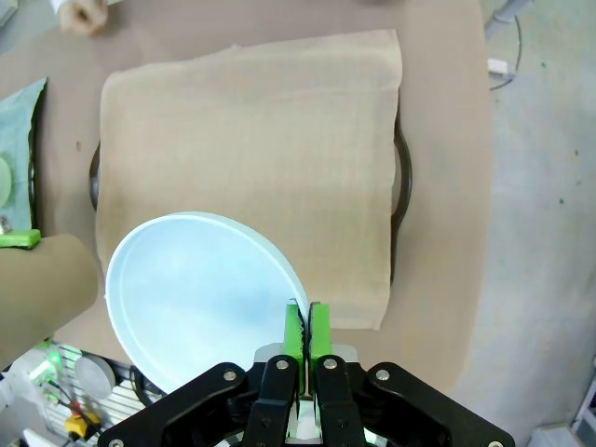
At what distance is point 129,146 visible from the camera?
0.41m

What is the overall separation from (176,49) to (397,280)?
1.399 ft

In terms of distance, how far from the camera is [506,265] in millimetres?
1249

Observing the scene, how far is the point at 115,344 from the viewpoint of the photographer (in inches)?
19.10

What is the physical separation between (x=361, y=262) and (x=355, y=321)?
0.08 meters

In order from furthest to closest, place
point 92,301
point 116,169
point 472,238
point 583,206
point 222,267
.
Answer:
1. point 583,206
2. point 116,169
3. point 472,238
4. point 92,301
5. point 222,267

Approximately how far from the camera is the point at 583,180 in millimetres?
1133

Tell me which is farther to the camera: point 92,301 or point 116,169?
point 116,169

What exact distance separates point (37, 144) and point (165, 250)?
513 mm

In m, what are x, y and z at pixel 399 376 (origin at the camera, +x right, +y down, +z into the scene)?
(0.033, 0.049, 0.101)

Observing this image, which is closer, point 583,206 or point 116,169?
point 116,169

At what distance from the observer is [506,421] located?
1.35 metres

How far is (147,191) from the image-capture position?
0.42 meters

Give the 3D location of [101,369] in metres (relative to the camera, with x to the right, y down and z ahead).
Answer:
(-0.430, 0.304, 0.604)

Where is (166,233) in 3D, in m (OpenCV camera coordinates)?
(-0.065, 0.002, 0.157)

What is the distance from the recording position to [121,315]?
0.572ft

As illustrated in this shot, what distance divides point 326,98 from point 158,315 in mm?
308

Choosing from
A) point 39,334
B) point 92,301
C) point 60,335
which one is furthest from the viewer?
point 60,335

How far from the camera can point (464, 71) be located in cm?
35.6

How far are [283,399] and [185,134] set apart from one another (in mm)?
389

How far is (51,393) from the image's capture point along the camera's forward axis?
2.153 ft

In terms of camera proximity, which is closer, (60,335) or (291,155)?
(291,155)

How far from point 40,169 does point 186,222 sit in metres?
0.51
